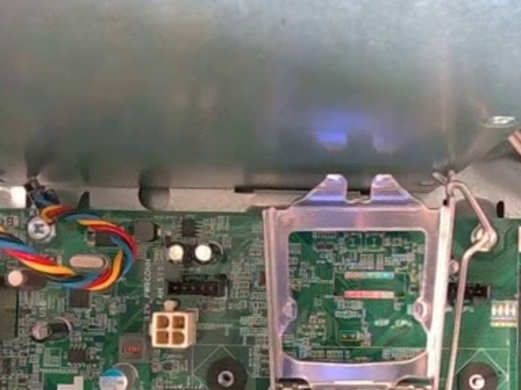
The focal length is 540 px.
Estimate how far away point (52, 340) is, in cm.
15.6
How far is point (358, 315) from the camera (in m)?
0.162
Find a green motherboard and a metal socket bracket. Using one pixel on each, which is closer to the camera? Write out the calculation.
Green motherboard: at (355, 280), depth ≈ 16.2 cm
Metal socket bracket: at (392, 209), depth ≈ 13.6 cm
Depths: 13.6 < 16.2
Answer: metal socket bracket
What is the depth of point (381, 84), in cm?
7.9
